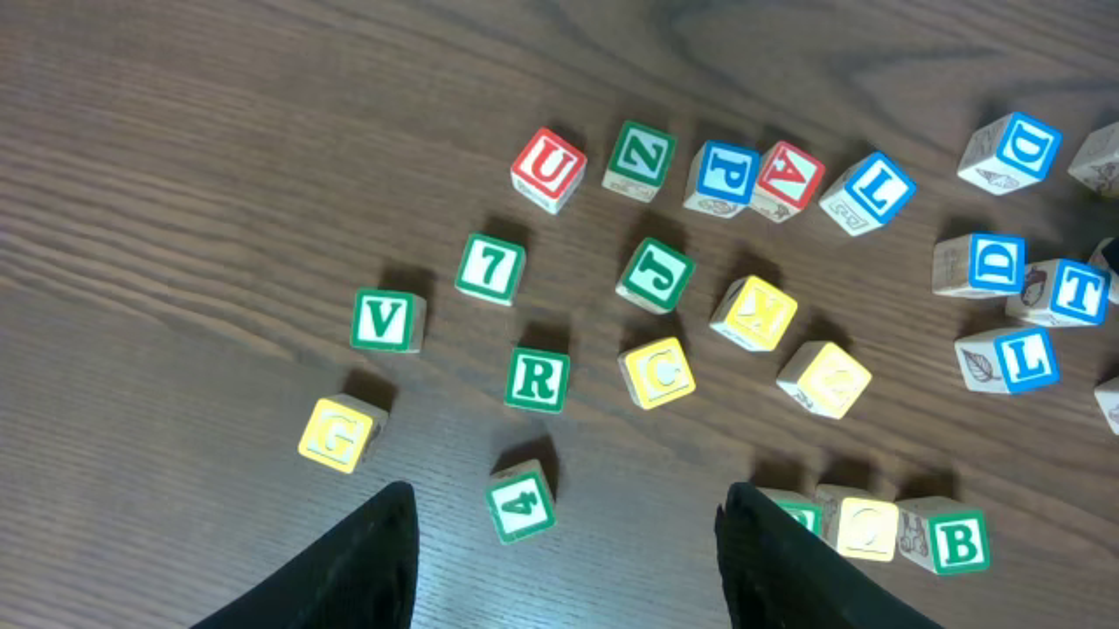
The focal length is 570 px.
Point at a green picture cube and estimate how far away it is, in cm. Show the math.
Location: (534, 387)
Edge pixels: (507, 376), (566, 385)
Apparent span = sqrt((566 - 507)^2 + (385 - 376)^2) = 60 px
Real span ≈ 3.0 cm
Depth = focal length * real span / apparent span = 570 * 3.0 / 60 = 28.5 cm
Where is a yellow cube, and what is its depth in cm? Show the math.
Location: (654, 364)
Edge pixels: (626, 385), (687, 362)
Apparent span = sqrt((687 - 626)^2 + (385 - 362)^2) = 65 px
Real span ≈ 3.3 cm
Depth = focal length * real span / apparent span = 570 * 3.3 / 65 = 28.9 cm
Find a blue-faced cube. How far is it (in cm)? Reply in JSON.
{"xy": [1011, 149], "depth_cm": 30.5}
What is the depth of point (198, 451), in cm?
31.1
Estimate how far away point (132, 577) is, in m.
0.305
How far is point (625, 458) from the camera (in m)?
0.317
